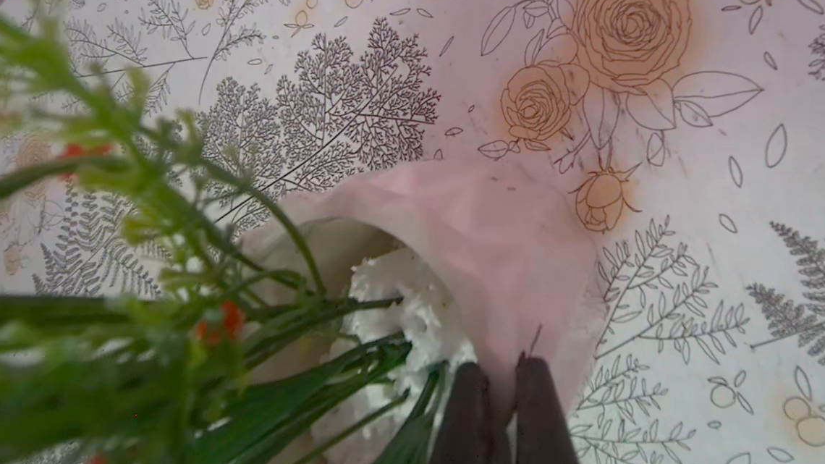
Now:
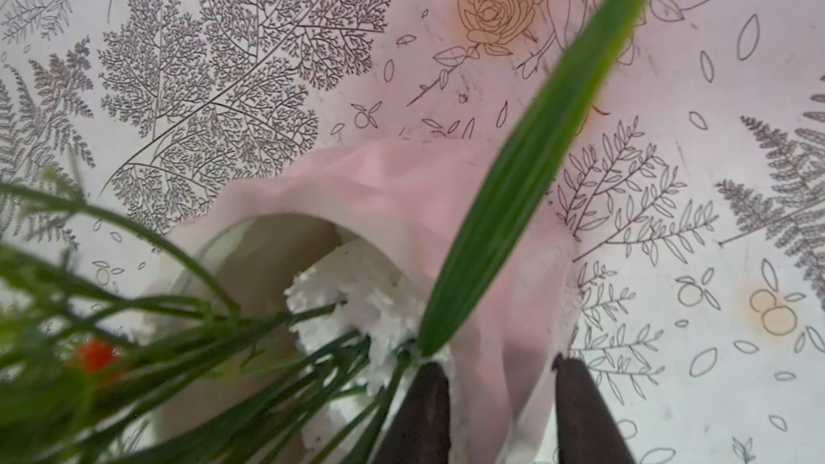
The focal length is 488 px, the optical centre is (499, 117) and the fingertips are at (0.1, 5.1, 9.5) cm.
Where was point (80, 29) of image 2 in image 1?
[176, 108]
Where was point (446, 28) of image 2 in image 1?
[490, 123]
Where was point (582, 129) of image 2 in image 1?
[616, 224]
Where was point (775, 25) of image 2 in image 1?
[802, 135]
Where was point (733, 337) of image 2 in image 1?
[767, 443]
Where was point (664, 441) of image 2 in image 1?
out of view
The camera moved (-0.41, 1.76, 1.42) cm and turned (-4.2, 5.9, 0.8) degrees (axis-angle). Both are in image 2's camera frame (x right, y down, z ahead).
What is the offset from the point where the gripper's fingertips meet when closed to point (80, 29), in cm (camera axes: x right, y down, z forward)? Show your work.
Same point in image 1: (176, 108)
Lens distortion: small, but non-square pixels can throw off triangulation
Depth by eye ≈ 22.1 cm
Right of the camera ≈ -19.0 cm
Down from the camera ≈ -3.7 cm
From the fingertips = (right, down, depth) − fingertips = (-19.0, -3.7, 22.1) − (0.1, 5.1, 9.5) = (-19.1, -8.8, 12.6) cm
Between the fingers? no
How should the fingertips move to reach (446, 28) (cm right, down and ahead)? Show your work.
Same point in image 1: (490, 123)
Lens distortion: small, but non-square pixels can throw off triangulation
Depth by eye ≈ 16.9 cm
Right of the camera ≈ -1.8 cm
Down from the camera ≈ -2.9 cm
From the fingertips = (right, down, depth) − fingertips = (-1.8, -2.9, 16.9) − (0.1, 5.1, 9.5) = (-1.9, -8.0, 7.4) cm
Between the fingers? no
